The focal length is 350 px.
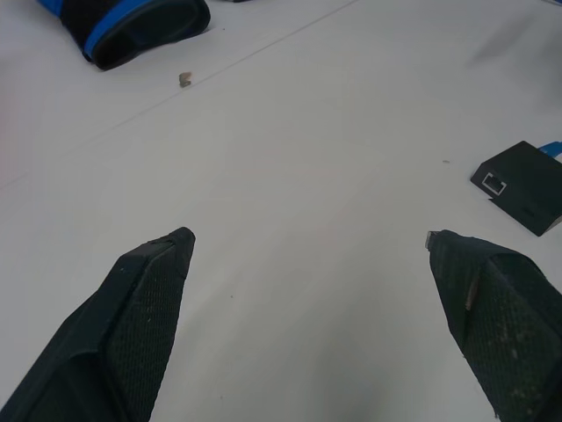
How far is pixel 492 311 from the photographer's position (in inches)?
2.73

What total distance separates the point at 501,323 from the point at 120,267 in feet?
0.254

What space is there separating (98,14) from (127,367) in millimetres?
383

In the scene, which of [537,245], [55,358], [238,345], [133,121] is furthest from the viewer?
[133,121]

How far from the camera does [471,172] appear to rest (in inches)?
9.81

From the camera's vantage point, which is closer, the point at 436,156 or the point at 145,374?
the point at 145,374

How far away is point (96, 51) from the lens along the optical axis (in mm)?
343

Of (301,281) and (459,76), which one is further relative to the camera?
(459,76)

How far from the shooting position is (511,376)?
6.5 centimetres

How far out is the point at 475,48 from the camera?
1.199 feet

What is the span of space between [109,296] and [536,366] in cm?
7.7

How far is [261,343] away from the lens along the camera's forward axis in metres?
0.162

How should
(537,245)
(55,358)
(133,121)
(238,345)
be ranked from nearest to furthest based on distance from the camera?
(55,358) → (238,345) → (537,245) → (133,121)

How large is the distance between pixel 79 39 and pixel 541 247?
0.433 metres

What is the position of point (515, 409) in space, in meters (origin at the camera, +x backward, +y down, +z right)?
(-0.064, 0.037, 0.044)

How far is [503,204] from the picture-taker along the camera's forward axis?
0.738 ft

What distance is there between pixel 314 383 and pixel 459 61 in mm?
349

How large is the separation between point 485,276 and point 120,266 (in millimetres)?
76

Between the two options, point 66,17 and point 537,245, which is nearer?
point 537,245

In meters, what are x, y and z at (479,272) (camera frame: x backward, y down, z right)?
(-0.073, 0.013, 0.042)

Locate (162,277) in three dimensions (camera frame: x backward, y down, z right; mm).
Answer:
(-79, 15, -27)

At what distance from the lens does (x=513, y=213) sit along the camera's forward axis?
8.73 inches

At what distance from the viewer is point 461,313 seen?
0.081m
